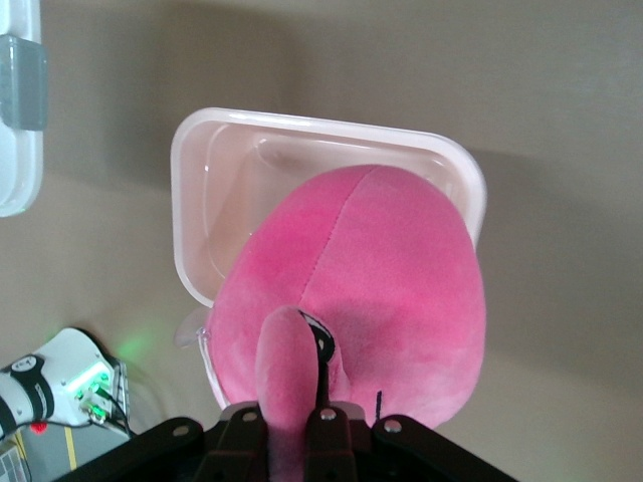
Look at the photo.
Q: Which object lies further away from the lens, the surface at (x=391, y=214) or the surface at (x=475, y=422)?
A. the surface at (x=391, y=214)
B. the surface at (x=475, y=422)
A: B
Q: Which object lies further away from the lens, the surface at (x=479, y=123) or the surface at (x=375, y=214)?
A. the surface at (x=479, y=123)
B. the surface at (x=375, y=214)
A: A
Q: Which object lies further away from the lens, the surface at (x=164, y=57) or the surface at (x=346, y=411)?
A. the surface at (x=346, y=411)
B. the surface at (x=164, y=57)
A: B
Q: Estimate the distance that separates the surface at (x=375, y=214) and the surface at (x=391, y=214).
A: 0.8 cm
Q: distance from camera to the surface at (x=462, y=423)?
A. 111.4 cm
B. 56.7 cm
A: B
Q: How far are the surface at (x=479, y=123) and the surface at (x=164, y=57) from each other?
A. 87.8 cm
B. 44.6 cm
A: B
